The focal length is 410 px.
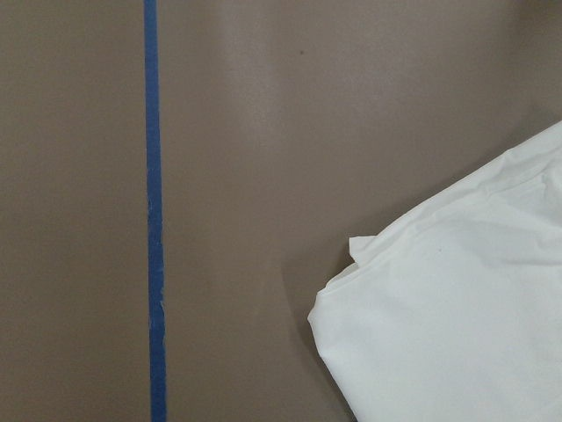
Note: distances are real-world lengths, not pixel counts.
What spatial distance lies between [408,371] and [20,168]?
11.79 inches

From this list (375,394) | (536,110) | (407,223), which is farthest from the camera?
(536,110)

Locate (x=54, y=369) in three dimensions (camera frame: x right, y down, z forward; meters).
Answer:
(-0.142, 0.098, 0.254)

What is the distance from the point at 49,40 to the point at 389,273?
307 millimetres

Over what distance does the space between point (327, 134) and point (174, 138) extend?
0.380 feet

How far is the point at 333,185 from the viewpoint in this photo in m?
0.31

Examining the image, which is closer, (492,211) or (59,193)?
(59,193)

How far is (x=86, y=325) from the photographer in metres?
0.26

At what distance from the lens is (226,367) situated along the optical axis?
0.875 feet

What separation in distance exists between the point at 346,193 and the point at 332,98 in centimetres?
8.0

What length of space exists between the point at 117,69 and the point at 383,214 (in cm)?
22.9

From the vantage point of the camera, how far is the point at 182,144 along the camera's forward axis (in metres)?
0.30

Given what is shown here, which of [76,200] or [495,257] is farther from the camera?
[495,257]

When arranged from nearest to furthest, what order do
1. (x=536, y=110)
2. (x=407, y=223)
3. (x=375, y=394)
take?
(x=375, y=394) < (x=407, y=223) < (x=536, y=110)

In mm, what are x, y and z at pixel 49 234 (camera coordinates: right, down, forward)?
(-156, 14, 274)

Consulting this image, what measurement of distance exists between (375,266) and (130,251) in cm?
16.9

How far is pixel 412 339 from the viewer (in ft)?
0.92

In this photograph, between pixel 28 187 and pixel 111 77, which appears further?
pixel 111 77

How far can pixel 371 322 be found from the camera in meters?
0.28

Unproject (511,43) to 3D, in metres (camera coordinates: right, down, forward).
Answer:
(0.206, -0.152, 0.363)

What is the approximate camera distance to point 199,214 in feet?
0.95

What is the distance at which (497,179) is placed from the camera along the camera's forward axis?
1.065ft

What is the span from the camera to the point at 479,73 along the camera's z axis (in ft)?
1.15
